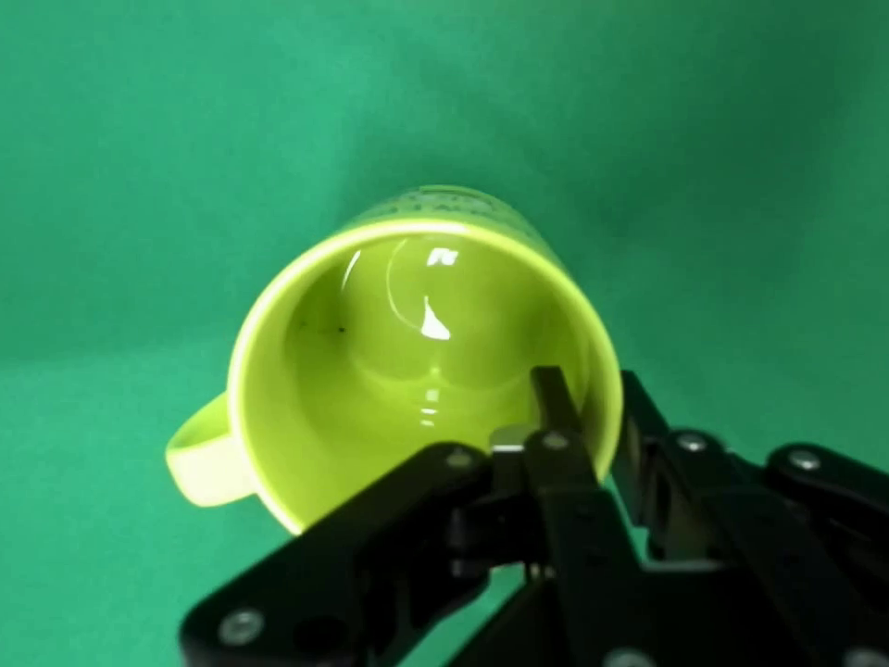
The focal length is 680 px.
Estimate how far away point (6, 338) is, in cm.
24.2
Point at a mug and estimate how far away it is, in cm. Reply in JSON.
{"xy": [404, 325], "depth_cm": 23.2}
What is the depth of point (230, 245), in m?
0.23
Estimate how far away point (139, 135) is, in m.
0.22
